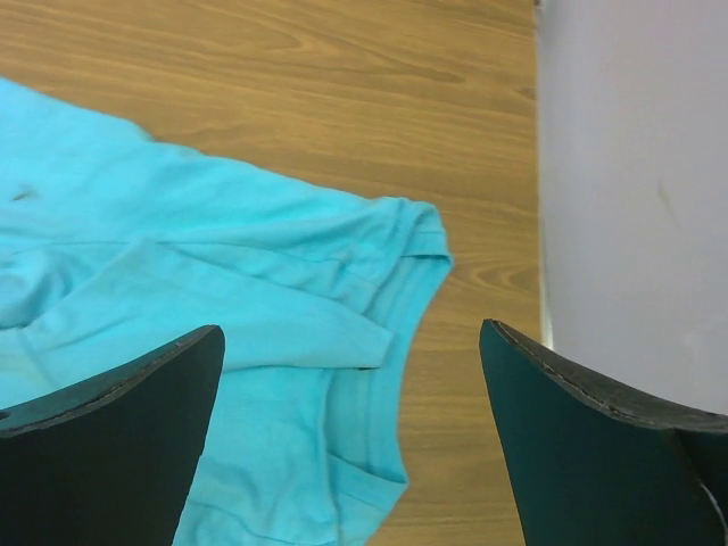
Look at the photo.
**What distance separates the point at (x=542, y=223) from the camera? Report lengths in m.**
About 0.367 metres.

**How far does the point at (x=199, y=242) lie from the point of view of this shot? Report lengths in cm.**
About 27.9 centimetres.

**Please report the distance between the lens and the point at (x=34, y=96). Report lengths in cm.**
About 26.3 centimetres.

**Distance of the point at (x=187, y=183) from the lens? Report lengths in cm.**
About 27.9 centimetres.

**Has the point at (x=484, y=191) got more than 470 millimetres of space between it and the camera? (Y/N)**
N.

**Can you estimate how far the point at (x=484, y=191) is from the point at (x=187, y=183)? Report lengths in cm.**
About 21.9 centimetres.

